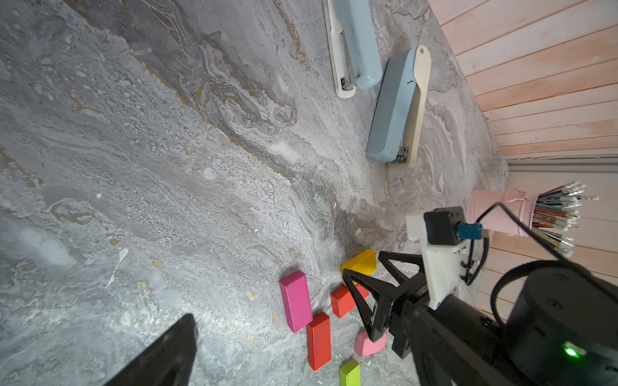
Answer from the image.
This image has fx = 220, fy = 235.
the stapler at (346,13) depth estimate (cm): 22
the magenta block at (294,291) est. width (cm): 3
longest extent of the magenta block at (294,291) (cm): 6
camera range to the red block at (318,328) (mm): 269
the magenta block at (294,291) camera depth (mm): 242
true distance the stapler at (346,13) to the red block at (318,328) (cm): 33
